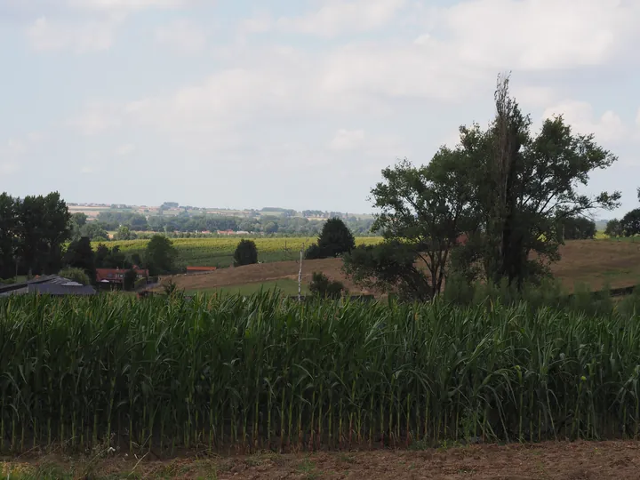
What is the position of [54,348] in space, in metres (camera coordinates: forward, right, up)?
(7.71, -2.92, -1.20)

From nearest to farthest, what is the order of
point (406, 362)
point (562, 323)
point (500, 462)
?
point (500, 462) → point (406, 362) → point (562, 323)

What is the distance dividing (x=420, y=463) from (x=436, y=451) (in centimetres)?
60

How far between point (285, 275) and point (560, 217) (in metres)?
43.3

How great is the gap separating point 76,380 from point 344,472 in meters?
3.20

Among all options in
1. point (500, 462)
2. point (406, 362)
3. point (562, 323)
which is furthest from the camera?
point (562, 323)

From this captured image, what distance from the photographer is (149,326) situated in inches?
316

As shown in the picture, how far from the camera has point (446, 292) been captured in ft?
62.0

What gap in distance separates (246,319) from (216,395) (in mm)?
968

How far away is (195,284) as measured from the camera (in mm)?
75562

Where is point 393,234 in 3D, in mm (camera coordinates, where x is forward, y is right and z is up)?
(42781, 4479, 353)

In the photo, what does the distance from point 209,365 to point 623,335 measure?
523 centimetres

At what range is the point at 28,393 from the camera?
761 cm

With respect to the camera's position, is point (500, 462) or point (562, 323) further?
point (562, 323)

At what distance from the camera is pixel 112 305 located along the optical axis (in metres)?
9.05

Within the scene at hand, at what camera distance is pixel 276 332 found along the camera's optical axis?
7.95 meters

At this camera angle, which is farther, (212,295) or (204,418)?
(212,295)

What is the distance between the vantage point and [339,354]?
7.96 metres

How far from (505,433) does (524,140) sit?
32.7 metres

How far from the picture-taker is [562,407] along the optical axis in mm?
8414

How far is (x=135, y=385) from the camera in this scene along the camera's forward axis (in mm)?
7719

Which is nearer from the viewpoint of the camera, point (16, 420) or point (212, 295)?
point (16, 420)

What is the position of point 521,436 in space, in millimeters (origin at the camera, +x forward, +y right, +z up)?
(7961, 2288, -2228)
